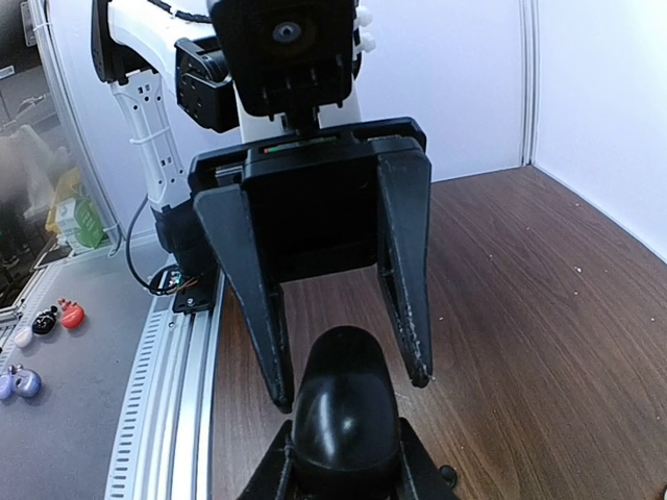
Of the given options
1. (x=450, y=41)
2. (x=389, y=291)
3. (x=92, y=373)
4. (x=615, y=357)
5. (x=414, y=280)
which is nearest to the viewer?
(x=414, y=280)

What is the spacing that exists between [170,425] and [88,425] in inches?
5.19

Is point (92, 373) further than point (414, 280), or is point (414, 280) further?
point (92, 373)

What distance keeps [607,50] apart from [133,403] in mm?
934

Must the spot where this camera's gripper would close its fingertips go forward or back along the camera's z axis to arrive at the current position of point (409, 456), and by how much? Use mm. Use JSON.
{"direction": "back", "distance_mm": 27}

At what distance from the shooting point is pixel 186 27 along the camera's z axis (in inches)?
9.12

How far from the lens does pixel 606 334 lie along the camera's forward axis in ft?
1.119

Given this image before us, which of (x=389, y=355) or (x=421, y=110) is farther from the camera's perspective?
(x=421, y=110)

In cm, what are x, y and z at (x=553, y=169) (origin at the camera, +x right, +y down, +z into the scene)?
(50.7, -18.5, 71.3)

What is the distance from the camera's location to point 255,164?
12.8 centimetres

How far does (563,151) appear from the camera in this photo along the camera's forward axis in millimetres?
661

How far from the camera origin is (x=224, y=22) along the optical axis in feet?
0.238

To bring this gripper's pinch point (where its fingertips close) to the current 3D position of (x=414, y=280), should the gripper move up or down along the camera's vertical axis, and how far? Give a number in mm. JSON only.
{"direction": "up", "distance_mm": 44}

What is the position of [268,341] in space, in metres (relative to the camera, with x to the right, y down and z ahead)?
(-0.021, 0.028, 0.102)

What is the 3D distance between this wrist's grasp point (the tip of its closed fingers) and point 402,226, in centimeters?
6.8

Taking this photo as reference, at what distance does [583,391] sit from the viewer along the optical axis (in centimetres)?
29.4

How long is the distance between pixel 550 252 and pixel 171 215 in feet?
1.882

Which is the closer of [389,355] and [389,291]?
[389,291]

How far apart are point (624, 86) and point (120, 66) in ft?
2.550

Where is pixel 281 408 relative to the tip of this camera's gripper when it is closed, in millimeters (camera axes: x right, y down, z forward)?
(-19, -6, 7)

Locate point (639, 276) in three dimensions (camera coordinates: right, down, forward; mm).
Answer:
(459, 44, 402)

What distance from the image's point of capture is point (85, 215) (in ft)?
2.280

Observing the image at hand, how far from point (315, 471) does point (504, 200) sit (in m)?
0.674

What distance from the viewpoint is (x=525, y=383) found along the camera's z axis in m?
0.322

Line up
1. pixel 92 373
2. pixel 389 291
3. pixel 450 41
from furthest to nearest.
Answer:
pixel 450 41 → pixel 92 373 → pixel 389 291

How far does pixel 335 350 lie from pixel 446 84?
0.735 meters

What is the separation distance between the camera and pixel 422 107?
0.698 metres
